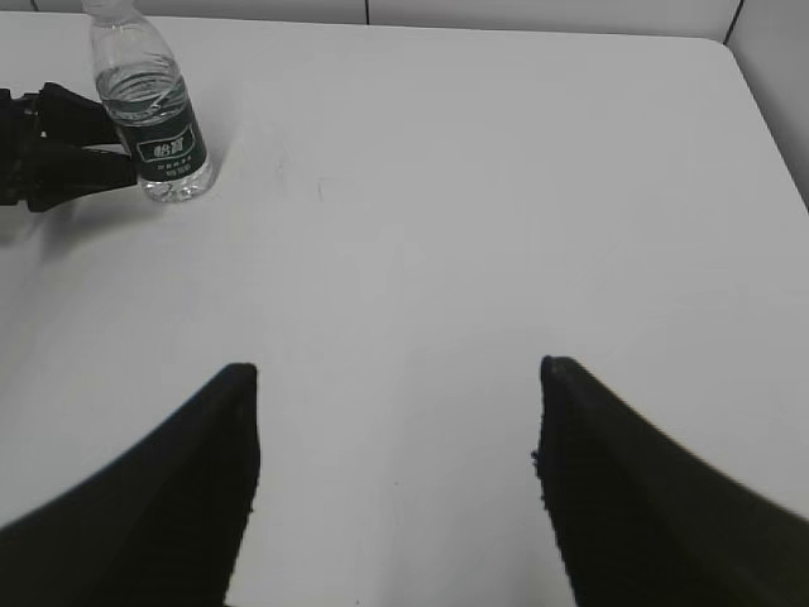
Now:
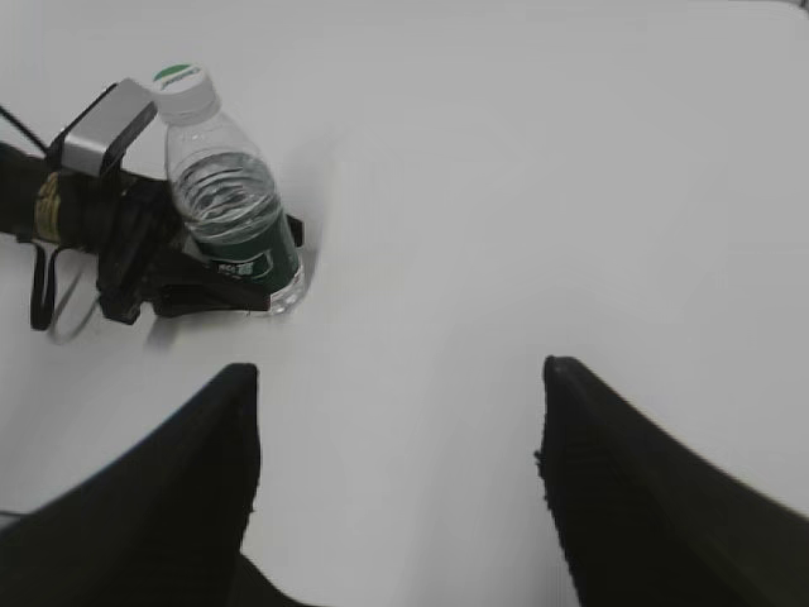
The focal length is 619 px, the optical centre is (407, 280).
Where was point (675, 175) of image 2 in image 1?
[609, 190]
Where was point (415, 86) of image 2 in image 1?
[363, 106]
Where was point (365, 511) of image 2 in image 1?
[312, 512]
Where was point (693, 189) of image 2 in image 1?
[626, 203]
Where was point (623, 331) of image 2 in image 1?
[563, 333]
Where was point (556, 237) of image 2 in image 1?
[499, 246]
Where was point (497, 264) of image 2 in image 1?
[443, 272]
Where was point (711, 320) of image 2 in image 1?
[644, 322]
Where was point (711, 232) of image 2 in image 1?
[642, 241]
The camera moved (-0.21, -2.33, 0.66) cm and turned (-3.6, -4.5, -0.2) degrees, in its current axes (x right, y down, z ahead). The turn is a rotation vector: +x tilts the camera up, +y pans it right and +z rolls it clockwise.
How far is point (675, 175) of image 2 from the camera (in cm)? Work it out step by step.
In image 1: (609, 190)
Lens distortion: small
Without the rotation = (609, 190) rotated by (3.6, 4.5, 0.2) degrees = (667, 147)
Shift in y = 147 - 175 = -28 px
Pixels from centre = 147 - 280 = -133 px
Depth = (focal length · move down - pixels from centre · move ahead) / shift = (619 · (-2.33) - (-133) · 0.66) / (-28) = (-1442.27 - (-87.78)) / (-28) = -1354.49 / (-28) = 48.4 cm
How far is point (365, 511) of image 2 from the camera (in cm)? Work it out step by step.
In image 1: (312, 512)
Lens distortion: small
Without the rotation = (312, 512) rotated by (3.6, 4.5, 0.2) degrees = (362, 467)
Shift in y = 467 - 511 = -44 px
Pixels from centre = 467 - 280 = 187 px
Depth = (focal length · move down - pixels from centre · move ahead) / shift = (619 · (-2.33) - 187 · 0.66) / (-44) = (-1442.27 - 123.42) / (-44) = -1565.69 / (-44) = 35.6 cm
